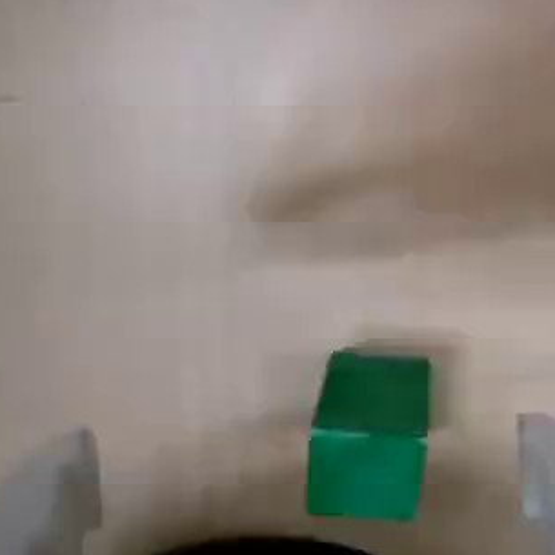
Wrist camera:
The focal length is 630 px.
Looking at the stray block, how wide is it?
Best guess: 2.0 cm.
